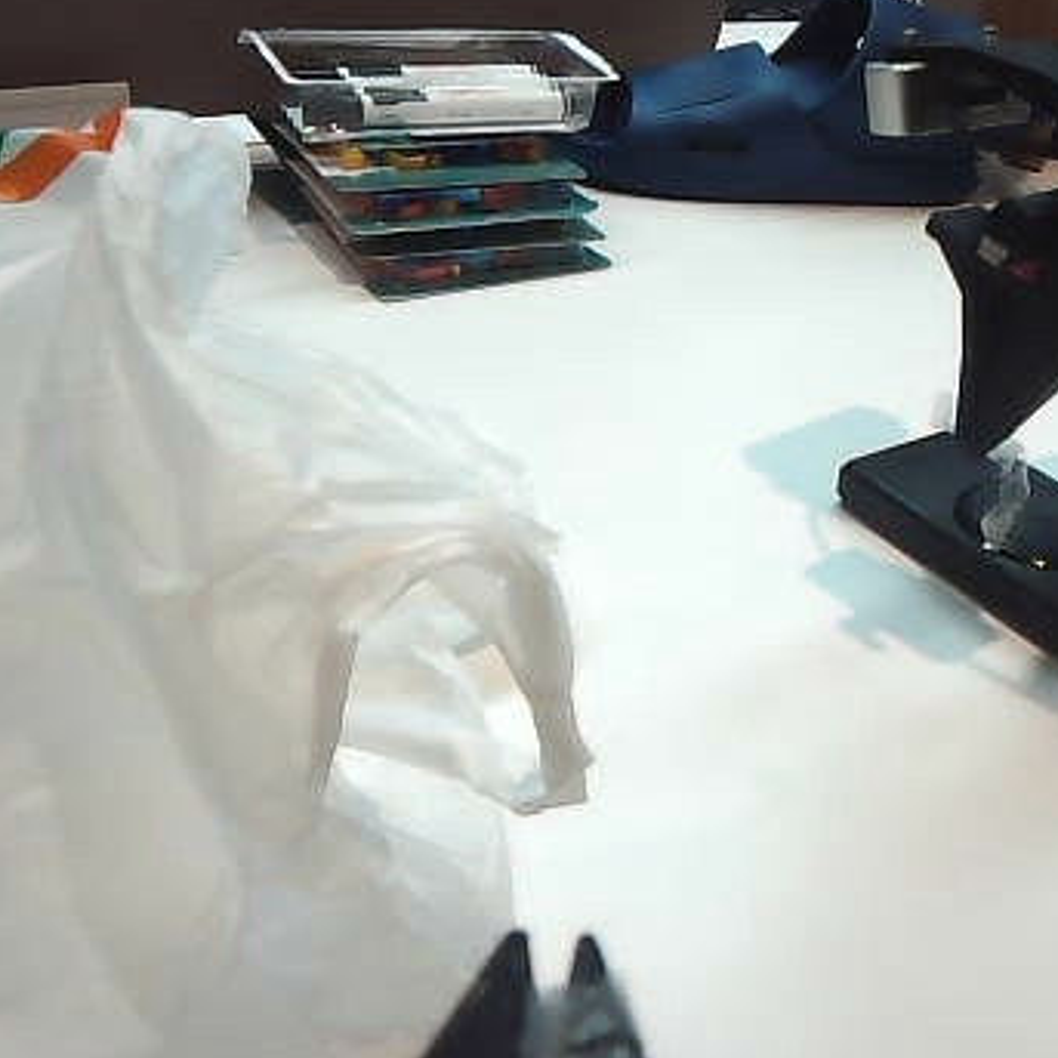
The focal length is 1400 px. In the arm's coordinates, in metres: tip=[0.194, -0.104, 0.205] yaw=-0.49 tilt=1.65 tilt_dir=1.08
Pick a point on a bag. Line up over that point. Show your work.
Bag: pixel (44, 704)
Going straight down, the gripper lands: below the picture
Offset right in the picture ≈ -0.105 m
Offset up in the picture ≈ 0.141 m
Picture right, in the arm's axes = (cos(yaw), sin(yaw)) = (cos(-0.49), sin(-0.49)) = (0.882, -0.471)
Picture up, in the arm's axes = (-sin(yaw), cos(yaw)) = (0.471, 0.882)
Move = offset right · picture right + offset up · picture up = -0.105 · (0.882, -0.471) + 0.141 · (0.471, 0.882) = (-0.026, 0.174) m
Goal = tip + move = (0.194, -0.104) + (-0.026, 0.174) = (0.168, 0.070) m
Distance to move = √((-0.026)² + 0.174²) = 0.176 m
Lined up already (within 0.02 m)? 0.176 ≥ 0.02, so no
